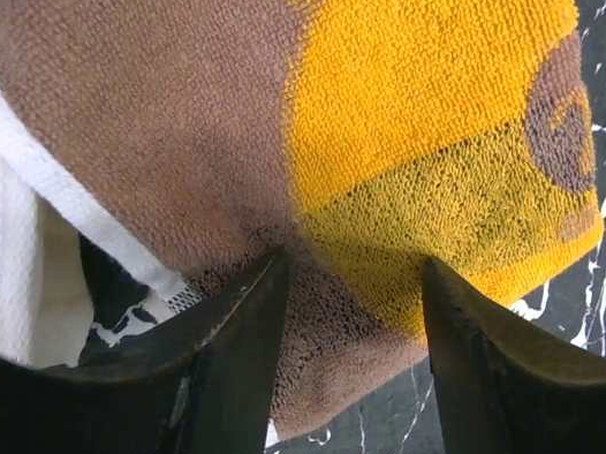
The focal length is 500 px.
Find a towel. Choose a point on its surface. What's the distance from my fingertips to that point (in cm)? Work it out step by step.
Where the fingertips would meet: pixel (351, 259), depth ≈ 14.9 cm
Towel: pixel (260, 81), depth ≈ 12.4 cm
Ahead = object depth − fingertip depth = 12.4 − 14.9 = -2.5 cm
Right of the fingertips ≈ -2.2 cm
Down from the fingertips ≈ -4.7 cm
Total distance = √(ahead² + right² + down²) = √((-2.5)² + (-2.2)² + (-4.7)²) = 5.8 cm
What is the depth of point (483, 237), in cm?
14.5
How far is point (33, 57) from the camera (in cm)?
10.1
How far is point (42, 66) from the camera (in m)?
0.10
